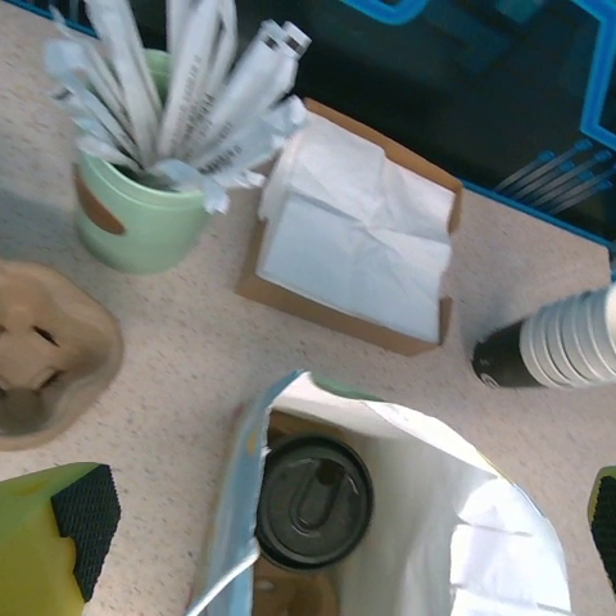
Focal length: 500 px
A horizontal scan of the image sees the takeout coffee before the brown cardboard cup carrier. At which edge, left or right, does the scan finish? left
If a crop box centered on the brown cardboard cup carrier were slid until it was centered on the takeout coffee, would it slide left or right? right
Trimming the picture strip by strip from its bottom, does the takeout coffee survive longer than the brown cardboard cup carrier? no
